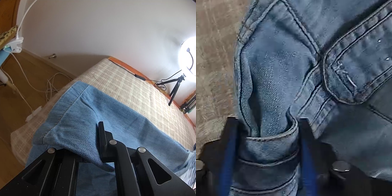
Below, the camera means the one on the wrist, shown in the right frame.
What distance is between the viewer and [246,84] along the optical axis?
0.361 ft

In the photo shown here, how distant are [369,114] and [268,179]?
3.33 inches

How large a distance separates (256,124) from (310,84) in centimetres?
4.1

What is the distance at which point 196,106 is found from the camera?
16.4cm

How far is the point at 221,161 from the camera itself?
0.261 feet

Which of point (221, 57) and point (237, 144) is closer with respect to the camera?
point (237, 144)

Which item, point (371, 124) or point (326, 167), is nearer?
point (326, 167)

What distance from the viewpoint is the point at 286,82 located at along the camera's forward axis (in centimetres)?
11.6

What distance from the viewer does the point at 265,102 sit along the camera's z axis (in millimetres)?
111

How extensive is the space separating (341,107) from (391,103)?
36mm

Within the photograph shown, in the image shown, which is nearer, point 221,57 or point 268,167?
point 268,167

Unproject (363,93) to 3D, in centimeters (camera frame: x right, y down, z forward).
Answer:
(4.9, -0.2, 15.3)

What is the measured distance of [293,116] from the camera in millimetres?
114

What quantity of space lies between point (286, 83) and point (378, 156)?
0.086 metres

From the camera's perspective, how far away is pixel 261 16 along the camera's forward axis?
105 millimetres

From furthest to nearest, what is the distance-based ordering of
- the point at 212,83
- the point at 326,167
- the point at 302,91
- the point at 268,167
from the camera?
the point at 212,83 > the point at 302,91 > the point at 268,167 > the point at 326,167

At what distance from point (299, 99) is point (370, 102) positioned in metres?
0.059

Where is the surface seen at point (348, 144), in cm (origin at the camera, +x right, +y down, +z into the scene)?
(3.8, 3.3, 15.1)

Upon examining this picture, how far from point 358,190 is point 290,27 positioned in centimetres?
8.5

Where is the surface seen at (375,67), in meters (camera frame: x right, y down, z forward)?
(0.057, -0.019, 0.147)

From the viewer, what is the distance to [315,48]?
0.416 ft

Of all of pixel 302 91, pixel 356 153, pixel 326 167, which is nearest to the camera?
pixel 326 167

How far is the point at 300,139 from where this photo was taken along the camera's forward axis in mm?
103
